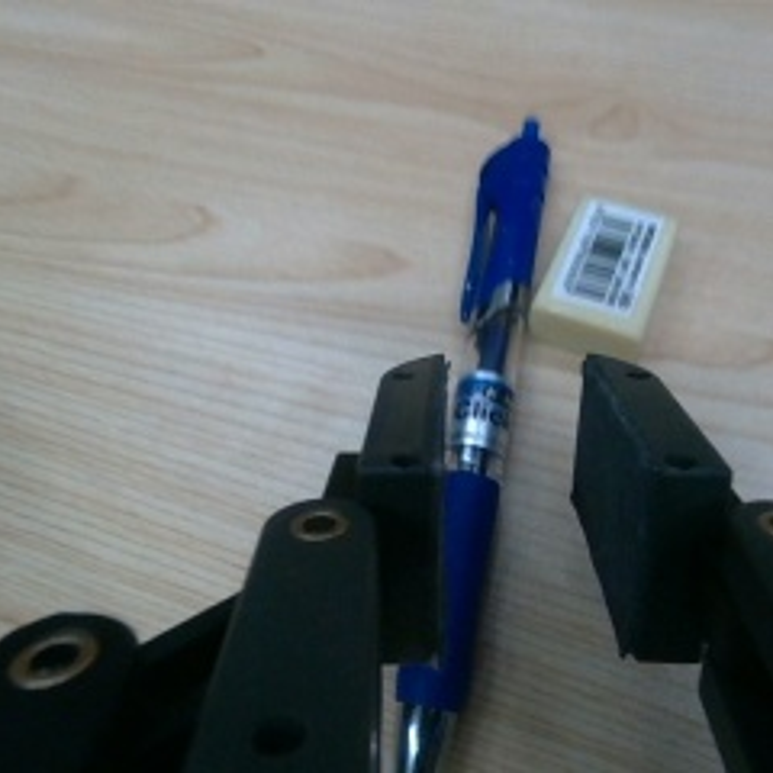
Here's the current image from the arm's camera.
Planning a pinch grasp on the pale yellow eraser: how wide is it? Tell me briefly. Around 22 mm, I'd say.
What's nearer the camera in this picture, the blue pen or the pale yellow eraser? Tell me briefly. Looks like the blue pen.
Find the distance between the blue pen at pixel (433,684) and the pale yellow eraser at pixel (603,281). Tell me briefly. Approximately 82 mm.
